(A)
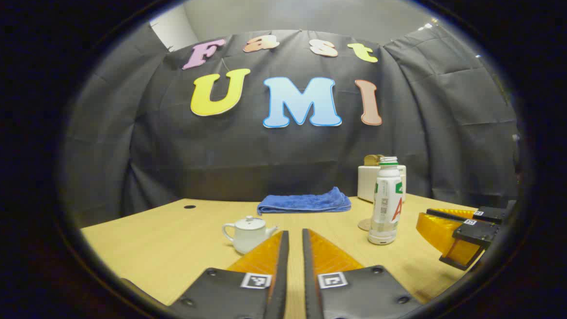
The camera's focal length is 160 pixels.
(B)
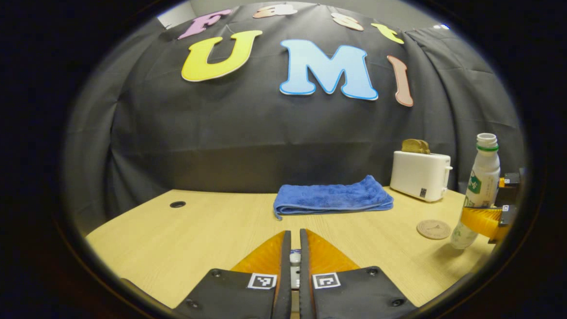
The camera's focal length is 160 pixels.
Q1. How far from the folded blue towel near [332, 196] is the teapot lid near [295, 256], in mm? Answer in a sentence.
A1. The real-world distance between the teapot lid near [295, 256] and the folded blue towel near [332, 196] is approximately 388 mm.

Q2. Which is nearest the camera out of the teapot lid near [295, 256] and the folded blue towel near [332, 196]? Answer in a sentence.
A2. Weighing the teapot lid near [295, 256] against the folded blue towel near [332, 196] for camera distance, the nearer is the teapot lid.

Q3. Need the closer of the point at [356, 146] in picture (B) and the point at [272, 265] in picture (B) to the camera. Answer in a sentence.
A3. Looking at the point at [356, 146] in picture (B) and the point at [272, 265] in picture (B), what sits nearer the lens is the point at [272, 265] in picture (B).

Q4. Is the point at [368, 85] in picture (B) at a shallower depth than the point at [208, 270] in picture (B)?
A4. Nope

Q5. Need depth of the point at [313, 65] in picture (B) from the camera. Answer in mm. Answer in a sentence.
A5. The camera is separated from the point at [313, 65] in picture (B) by 491 mm.

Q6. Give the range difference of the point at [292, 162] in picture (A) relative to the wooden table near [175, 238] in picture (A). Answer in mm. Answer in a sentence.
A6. The depth of the point at [292, 162] in picture (A) minus the depth of the wooden table near [175, 238] in picture (A) comes out to 435 mm.

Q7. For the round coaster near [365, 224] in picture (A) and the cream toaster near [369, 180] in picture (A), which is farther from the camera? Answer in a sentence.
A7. Between the cream toaster near [369, 180] in picture (A) and the round coaster near [365, 224] in picture (A), the one that lies farther from the camera is the cream toaster.

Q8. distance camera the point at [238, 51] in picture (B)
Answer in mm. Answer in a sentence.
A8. The camera is separated from the point at [238, 51] in picture (B) by 474 mm.

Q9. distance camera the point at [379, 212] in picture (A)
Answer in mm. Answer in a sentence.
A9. The camera is separated from the point at [379, 212] in picture (A) by 260 mm.

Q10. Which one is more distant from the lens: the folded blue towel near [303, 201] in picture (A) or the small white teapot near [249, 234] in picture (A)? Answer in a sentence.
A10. Seen from the camera, of the folded blue towel near [303, 201] in picture (A) and the small white teapot near [249, 234] in picture (A) the further one is the folded blue towel.

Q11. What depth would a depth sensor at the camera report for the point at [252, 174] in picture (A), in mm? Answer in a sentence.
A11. In camera coordinates, the point at [252, 174] in picture (A) has a depth of 723 mm.

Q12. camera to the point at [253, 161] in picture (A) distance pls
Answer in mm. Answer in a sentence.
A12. The point at [253, 161] in picture (A) lies at roughly 725 mm from the camera.

